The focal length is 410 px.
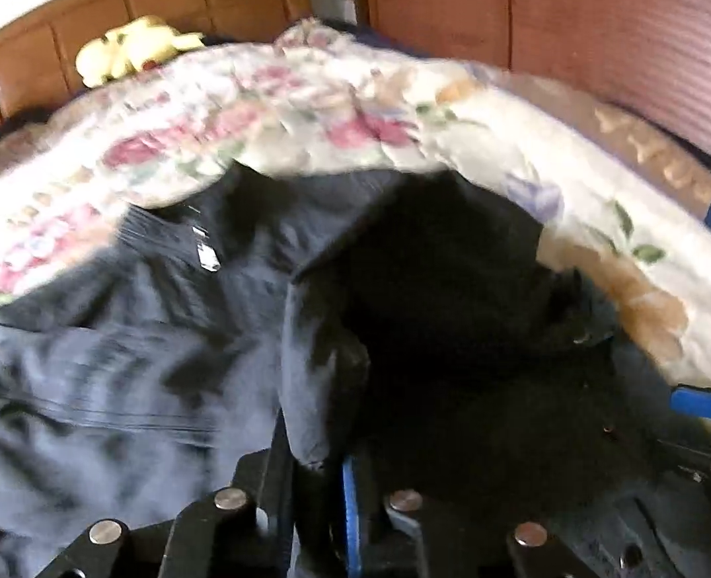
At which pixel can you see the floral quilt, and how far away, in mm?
[329,129], 600 mm

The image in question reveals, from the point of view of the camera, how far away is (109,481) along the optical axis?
0.203 metres

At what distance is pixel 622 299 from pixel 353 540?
0.315m

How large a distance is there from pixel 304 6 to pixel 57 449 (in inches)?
69.52

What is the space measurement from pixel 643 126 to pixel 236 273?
61.9 centimetres

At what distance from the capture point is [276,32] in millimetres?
1409

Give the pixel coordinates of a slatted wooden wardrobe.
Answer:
[626, 10]

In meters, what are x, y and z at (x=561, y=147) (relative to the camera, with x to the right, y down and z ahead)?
(0.273, -0.189, 0.470)

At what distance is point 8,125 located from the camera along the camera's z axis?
0.975 meters

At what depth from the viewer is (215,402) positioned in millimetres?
242

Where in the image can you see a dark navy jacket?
[117,354]

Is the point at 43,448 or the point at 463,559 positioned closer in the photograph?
the point at 463,559

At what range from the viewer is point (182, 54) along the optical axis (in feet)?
3.734

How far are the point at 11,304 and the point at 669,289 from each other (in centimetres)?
63.1

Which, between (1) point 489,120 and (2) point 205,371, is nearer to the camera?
(2) point 205,371

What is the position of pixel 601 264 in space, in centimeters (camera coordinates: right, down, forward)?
(22.5, -2.7, 32.5)

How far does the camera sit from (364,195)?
0.409 m

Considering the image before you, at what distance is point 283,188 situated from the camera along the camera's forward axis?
43.8 cm

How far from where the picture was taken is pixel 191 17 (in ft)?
4.073
